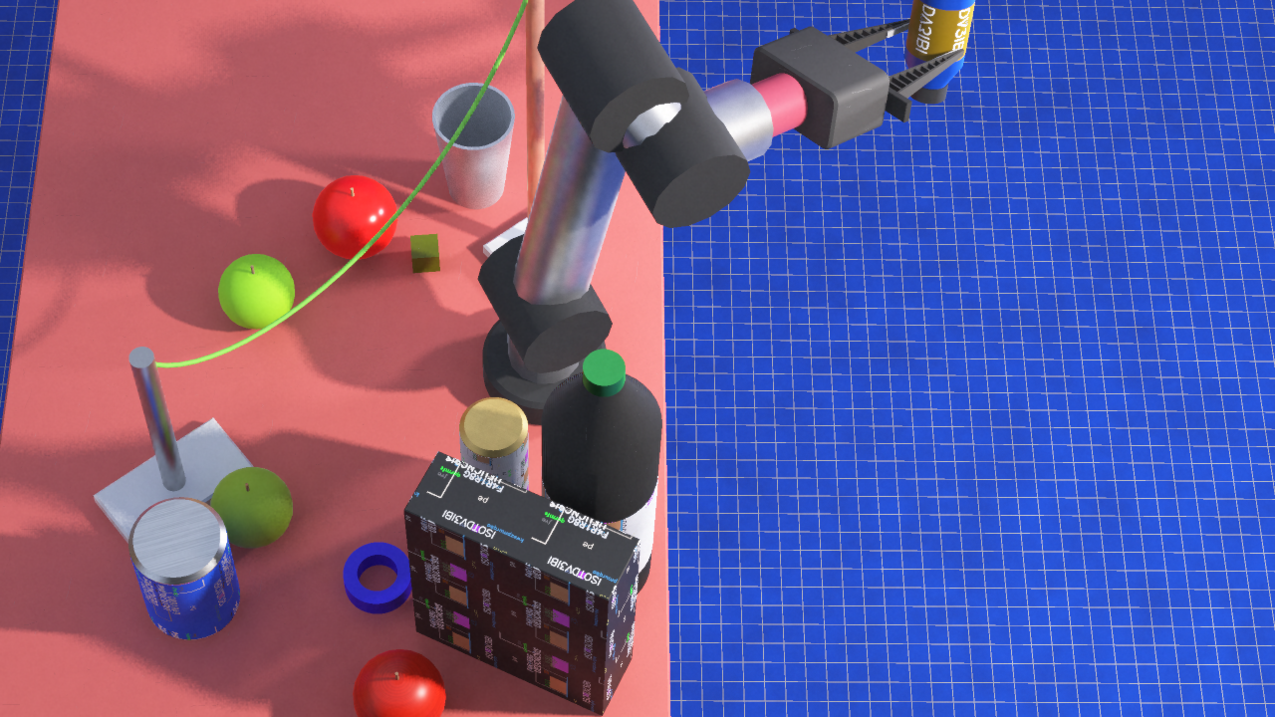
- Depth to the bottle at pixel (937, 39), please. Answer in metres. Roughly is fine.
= 2.0
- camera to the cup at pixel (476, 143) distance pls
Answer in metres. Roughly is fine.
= 2.2
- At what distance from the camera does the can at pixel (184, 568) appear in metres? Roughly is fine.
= 1.9
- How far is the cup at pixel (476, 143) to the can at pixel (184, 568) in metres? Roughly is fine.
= 0.5
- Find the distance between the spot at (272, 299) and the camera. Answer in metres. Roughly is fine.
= 2.1
